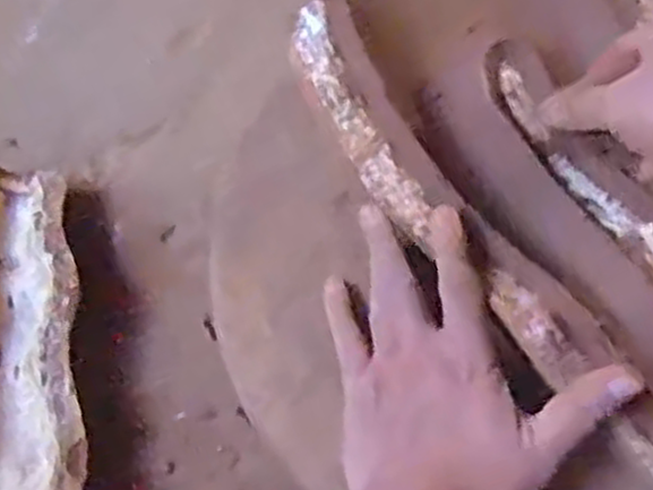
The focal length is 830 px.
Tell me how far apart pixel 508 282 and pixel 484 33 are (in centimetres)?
17.5

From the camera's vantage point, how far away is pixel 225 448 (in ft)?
2.415

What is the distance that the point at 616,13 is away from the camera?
547 millimetres

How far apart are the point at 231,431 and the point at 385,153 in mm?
375

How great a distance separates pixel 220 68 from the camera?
2.982 feet

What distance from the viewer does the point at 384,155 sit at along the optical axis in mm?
460

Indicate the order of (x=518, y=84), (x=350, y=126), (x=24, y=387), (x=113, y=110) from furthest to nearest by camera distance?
(x=113, y=110)
(x=24, y=387)
(x=518, y=84)
(x=350, y=126)

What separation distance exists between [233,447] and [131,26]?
48.0 centimetres

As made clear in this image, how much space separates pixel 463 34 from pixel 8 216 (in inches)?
17.55

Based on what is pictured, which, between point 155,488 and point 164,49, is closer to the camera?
point 155,488

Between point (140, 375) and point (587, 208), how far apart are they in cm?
41.9

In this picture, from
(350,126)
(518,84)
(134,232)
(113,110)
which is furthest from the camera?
(113,110)

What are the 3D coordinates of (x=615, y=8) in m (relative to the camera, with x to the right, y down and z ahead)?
(0.172, -0.144, 0.548)

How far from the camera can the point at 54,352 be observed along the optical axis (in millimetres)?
672

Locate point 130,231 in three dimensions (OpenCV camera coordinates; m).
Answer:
(-0.188, -0.013, 0.769)

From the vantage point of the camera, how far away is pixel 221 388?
2.463ft

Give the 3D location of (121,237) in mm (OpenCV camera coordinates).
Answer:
(-195, -8, 763)

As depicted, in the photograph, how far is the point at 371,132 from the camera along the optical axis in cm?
46.3

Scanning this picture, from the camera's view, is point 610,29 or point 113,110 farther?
point 113,110

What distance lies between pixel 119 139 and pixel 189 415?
30.1 cm

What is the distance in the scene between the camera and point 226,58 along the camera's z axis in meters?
0.916

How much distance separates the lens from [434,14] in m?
0.544

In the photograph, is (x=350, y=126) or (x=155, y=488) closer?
(x=350, y=126)
